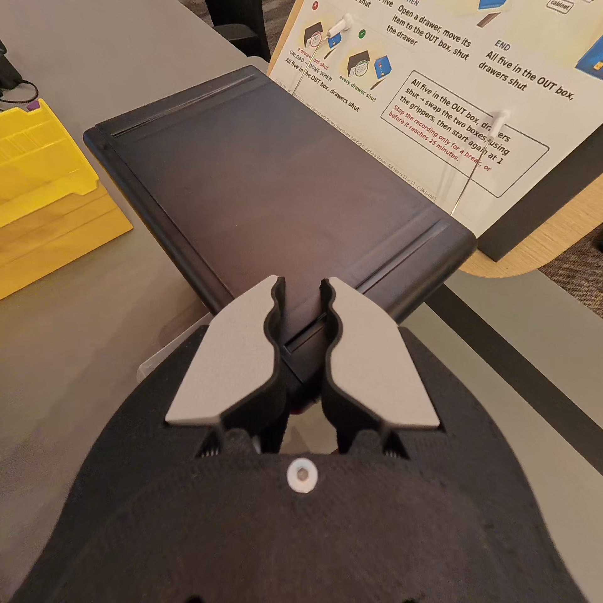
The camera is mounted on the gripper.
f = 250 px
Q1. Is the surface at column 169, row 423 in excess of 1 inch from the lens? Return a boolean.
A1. true

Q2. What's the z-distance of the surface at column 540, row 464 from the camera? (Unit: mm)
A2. 300 millimeters

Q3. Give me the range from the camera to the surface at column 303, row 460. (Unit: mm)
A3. 52 millimeters

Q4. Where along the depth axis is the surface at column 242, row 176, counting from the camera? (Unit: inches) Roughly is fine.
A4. 7 inches

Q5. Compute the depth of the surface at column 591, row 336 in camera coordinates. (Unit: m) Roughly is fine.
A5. 0.36 meters

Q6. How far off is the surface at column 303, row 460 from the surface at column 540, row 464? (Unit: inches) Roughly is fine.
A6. 16 inches

